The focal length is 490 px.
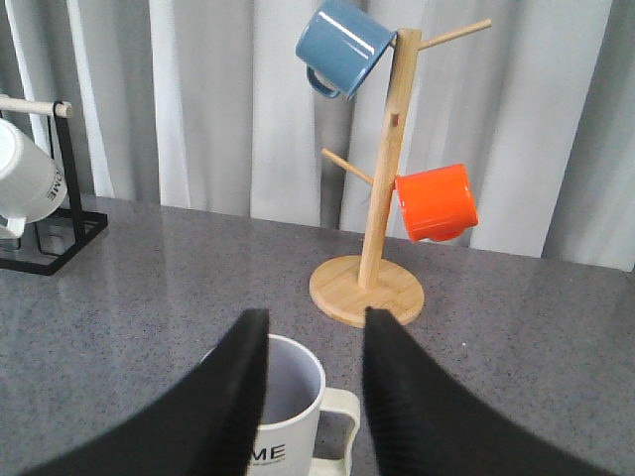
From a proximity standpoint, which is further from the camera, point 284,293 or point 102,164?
point 102,164

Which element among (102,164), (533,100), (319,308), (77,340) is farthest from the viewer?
(102,164)

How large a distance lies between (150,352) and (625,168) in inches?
23.07

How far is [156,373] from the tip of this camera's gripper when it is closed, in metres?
0.36

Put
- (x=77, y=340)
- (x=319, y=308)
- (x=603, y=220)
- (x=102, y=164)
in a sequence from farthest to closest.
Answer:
1. (x=102, y=164)
2. (x=603, y=220)
3. (x=319, y=308)
4. (x=77, y=340)

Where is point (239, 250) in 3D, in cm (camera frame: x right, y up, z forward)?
(-9.6, -3.1, 62.9)

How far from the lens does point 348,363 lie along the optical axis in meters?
0.47

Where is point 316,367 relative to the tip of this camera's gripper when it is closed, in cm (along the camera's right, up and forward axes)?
(-0.2, -6.2, 21.0)

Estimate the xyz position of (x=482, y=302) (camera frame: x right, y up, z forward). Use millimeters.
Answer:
(196, -89, 572)

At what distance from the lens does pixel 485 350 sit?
502mm

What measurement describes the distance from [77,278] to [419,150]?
0.44m

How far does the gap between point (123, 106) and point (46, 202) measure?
21.0 cm

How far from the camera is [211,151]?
701 millimetres

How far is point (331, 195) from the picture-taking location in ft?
2.33

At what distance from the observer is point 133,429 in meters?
0.07

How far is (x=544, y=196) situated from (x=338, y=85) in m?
0.34

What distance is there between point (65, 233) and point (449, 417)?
64.0 centimetres

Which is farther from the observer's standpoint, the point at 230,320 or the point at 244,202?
the point at 244,202

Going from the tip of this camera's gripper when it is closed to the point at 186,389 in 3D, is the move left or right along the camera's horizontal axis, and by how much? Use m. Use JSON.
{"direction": "left", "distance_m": 0.025}

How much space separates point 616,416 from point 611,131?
33.6cm

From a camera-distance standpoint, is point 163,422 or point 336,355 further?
point 336,355

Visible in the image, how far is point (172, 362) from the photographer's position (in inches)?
17.69

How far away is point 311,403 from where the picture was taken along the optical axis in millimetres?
327

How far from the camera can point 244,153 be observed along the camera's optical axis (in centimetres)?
70.5

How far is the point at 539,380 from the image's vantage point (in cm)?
47.0

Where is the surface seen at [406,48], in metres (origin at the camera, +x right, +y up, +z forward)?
(0.082, 0.159, 0.438)

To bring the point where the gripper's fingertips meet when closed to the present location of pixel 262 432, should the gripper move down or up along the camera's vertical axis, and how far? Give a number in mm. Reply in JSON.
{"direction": "down", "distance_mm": 85}
